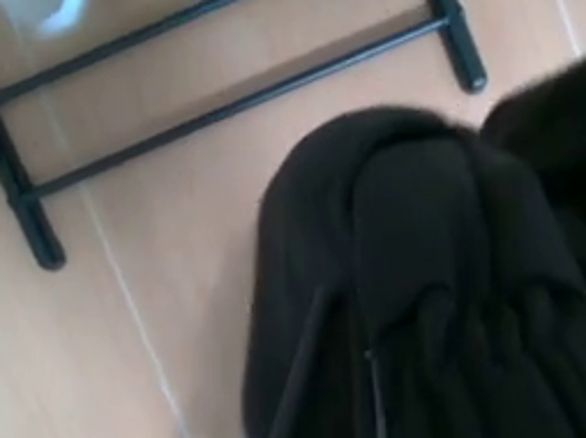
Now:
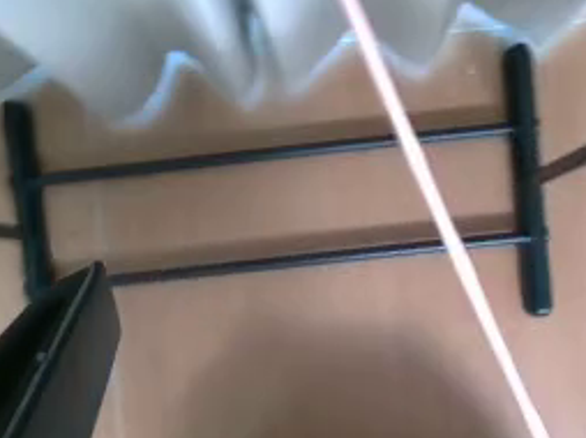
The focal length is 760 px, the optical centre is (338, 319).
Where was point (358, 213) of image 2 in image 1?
[285, 45]
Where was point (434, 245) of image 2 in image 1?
[360, 53]
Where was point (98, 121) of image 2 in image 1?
[27, 31]
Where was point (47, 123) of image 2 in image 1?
out of view
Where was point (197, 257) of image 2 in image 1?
[152, 130]
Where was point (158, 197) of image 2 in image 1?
[100, 86]
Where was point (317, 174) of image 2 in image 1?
[237, 21]
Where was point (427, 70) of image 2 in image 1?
out of view
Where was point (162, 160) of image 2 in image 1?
[94, 51]
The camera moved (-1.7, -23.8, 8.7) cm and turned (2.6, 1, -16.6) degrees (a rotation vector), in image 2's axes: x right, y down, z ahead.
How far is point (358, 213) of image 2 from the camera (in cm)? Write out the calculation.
In image 1: (285, 45)
Lens distortion: small
With the camera's turn undone = (285, 45) rotated by (-2.6, -1, 16.6) degrees = (347, 77)
Shift in y = 77 - 213 = -136 px
Pixels from centre = 77 - 319 = -242 px
Depth = (focal length * move down - pixels from centre * move ahead) / shift = (760 * (-23.8) - (-242) * 8.7) / (-136) = (-18088 - (-2105.4)) / (-136) = -15982.6 / (-136) = 117.5 cm
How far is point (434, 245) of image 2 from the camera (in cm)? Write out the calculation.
In image 1: (360, 53)
Lens distortion: small
With the camera's turn undone = (360, 53) rotated by (-2.6, -1, 16.6) degrees = (416, 106)
Shift in y = 106 - 245 = -139 px
Pixels from centre = 106 - 319 = -213 px
Depth = (focal length * move down - pixels from centre * move ahead) / shift = (760 * (-23.8) - (-213) * 8.7) / (-139) = (-18088 - (-1853.1)) / (-139) = -16234.9 / (-139) = 116.8 cm
